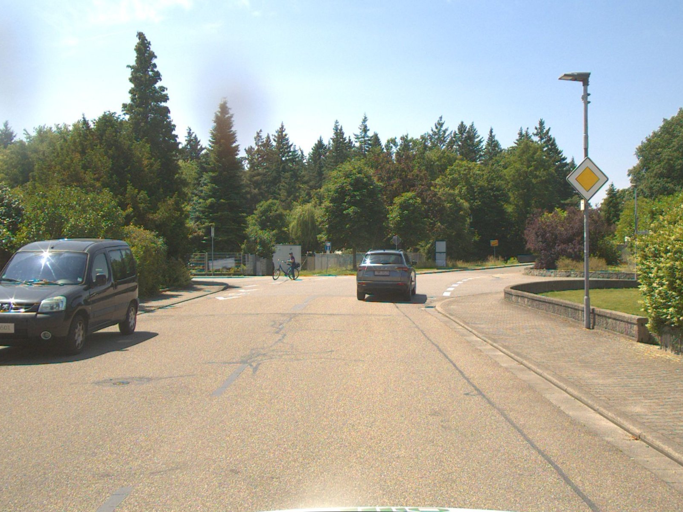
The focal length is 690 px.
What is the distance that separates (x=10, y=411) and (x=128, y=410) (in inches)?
48.9

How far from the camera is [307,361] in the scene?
9.86 meters

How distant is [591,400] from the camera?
720 centimetres

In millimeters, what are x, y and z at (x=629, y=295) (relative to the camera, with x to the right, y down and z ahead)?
(9289, 1229, 22069)

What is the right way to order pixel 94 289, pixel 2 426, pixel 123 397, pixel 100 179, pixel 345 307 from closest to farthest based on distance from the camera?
1. pixel 2 426
2. pixel 123 397
3. pixel 94 289
4. pixel 345 307
5. pixel 100 179

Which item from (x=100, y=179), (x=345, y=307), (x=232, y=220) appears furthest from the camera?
(x=232, y=220)

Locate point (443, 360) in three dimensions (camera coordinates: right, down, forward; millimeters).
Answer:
(1476, 1443, 9917)

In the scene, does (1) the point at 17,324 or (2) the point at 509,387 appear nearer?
(2) the point at 509,387

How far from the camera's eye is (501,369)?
9222 mm

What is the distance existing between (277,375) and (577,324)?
7.50 metres

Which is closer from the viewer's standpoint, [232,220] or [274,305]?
[274,305]

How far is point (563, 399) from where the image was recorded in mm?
7366

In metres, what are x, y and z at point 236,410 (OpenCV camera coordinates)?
(-1.05, 1.47, 6.94)

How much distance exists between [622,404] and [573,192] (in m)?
7.39

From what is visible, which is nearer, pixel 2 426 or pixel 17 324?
pixel 2 426

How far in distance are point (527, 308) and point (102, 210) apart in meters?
12.3

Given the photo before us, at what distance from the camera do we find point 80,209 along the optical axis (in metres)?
19.2

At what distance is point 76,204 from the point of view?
64.5 feet

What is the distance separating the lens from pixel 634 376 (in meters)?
8.41

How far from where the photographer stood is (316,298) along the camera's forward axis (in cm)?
2312

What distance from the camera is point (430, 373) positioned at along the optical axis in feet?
29.1

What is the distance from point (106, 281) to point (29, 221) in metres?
10.5

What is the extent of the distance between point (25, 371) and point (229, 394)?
350cm
